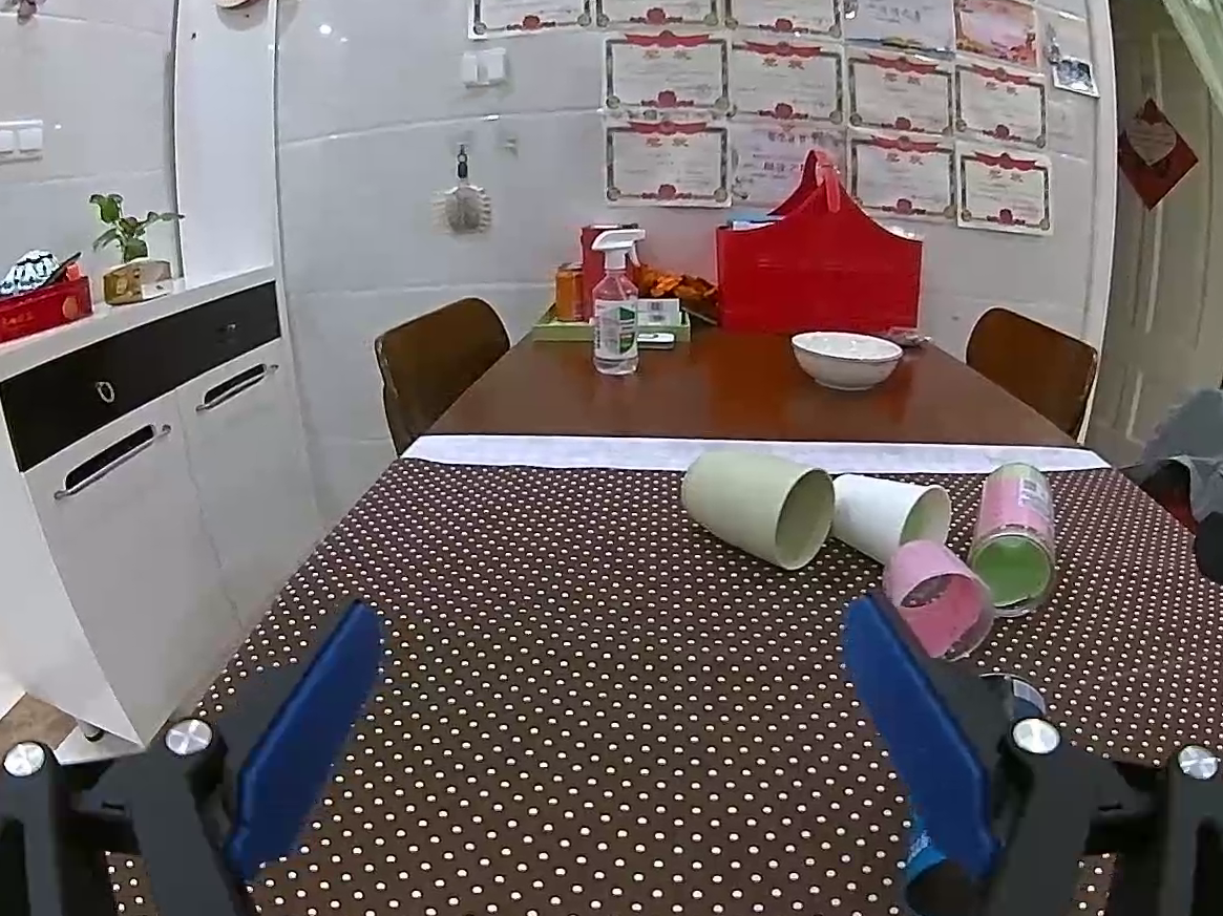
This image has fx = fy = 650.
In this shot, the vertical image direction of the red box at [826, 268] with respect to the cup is up.
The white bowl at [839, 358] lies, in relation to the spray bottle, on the right side of it in the image.
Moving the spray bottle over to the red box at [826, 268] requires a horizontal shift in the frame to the right.
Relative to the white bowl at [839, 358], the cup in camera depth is closer.
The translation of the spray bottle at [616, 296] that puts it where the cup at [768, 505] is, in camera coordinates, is 0.101m to the right, 0.255m down and 0.518m back.
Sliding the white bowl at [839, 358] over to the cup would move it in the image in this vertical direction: down.
